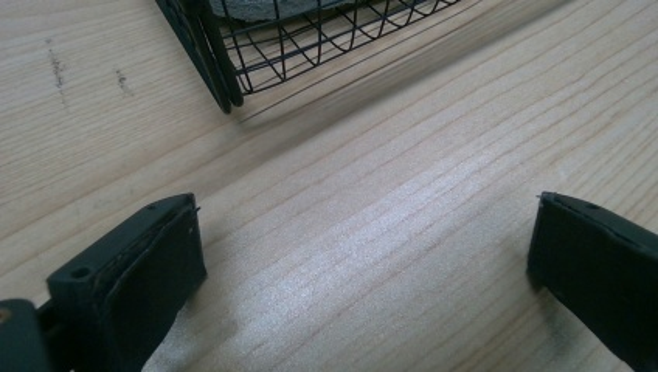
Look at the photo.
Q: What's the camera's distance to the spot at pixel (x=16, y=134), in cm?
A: Around 11.8 centimetres.
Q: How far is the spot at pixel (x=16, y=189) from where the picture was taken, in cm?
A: Around 10.8 centimetres.
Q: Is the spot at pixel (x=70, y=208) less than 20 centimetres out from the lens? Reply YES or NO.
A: YES.
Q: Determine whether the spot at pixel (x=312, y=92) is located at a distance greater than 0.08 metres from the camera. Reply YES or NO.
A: YES.
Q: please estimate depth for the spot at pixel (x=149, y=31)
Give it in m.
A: Around 0.142 metres.
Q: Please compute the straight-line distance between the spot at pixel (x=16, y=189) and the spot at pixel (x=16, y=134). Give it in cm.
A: Around 2.4 centimetres.
